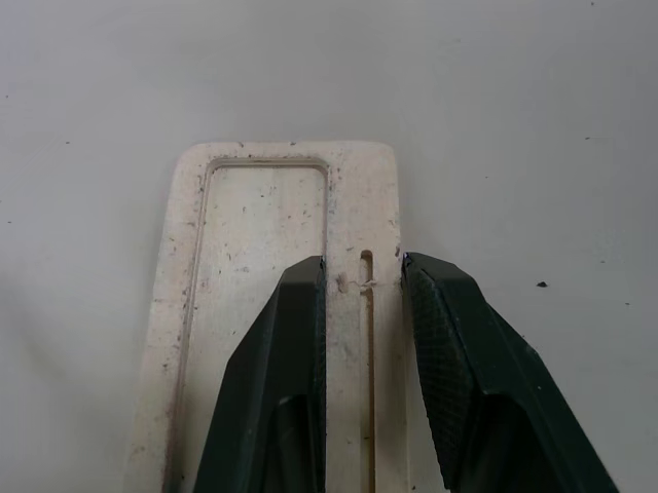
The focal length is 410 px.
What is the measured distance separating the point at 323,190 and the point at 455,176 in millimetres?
37

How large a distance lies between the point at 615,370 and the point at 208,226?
0.359ft

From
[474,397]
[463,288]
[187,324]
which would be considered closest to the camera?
[474,397]

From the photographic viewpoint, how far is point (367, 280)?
4.15 inches

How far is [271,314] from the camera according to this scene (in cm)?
8.0

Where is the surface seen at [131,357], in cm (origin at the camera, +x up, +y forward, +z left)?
(-2.5, 9.3, 4.6)

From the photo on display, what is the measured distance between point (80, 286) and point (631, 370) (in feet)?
0.44

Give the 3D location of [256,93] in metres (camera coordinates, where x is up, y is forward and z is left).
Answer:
(0.044, 0.115, 0.021)

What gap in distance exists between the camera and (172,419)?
0.296 ft

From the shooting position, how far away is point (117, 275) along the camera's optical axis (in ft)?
0.33

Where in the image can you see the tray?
(278, 225)

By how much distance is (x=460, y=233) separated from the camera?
0.327 feet

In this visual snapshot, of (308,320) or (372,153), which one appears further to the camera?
(372,153)

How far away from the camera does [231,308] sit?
0.11 m

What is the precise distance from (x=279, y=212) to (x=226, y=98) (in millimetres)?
36

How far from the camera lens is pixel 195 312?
108 millimetres

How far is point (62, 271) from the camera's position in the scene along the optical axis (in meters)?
0.10

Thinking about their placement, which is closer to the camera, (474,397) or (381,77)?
(474,397)
